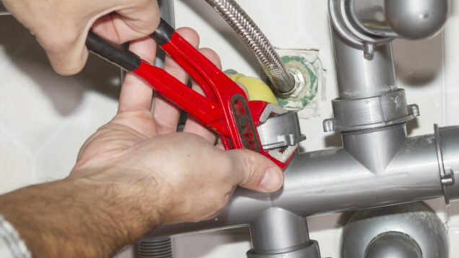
1. Say the depth of the black rubber handle grip at column 112, row 53. Report lengths in inches. Round it.
Close to 29 inches.
2. Compute the norm of the vector from the black rubber handle grip at column 112, row 53 to the pipe elbow at column 416, row 1. Report lengths in inches. Round it.
Roughly 9 inches.
